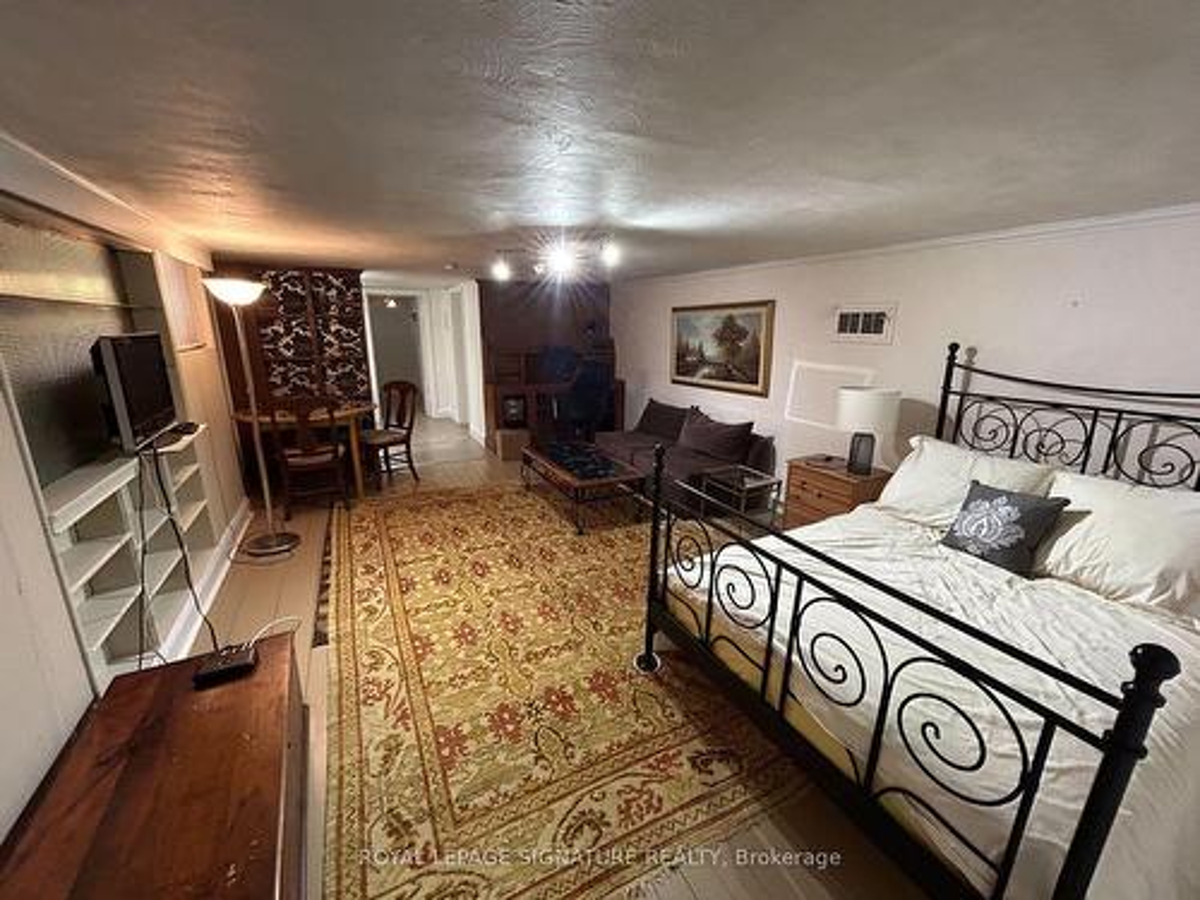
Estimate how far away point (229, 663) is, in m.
1.656
